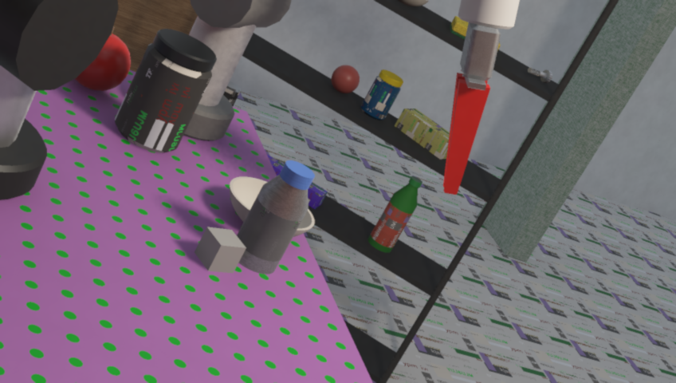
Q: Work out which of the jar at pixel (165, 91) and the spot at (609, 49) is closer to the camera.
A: The jar at pixel (165, 91)
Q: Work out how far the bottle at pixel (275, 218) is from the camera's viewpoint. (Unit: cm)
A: About 104.0 centimeters
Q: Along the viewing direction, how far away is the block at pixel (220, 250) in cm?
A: About 101.3 centimeters
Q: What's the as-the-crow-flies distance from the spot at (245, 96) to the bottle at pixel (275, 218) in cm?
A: About 305.5 centimeters
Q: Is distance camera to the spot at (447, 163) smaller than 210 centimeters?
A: Yep
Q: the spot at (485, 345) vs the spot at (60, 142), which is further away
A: The spot at (485, 345)
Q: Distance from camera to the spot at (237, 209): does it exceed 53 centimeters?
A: Yep
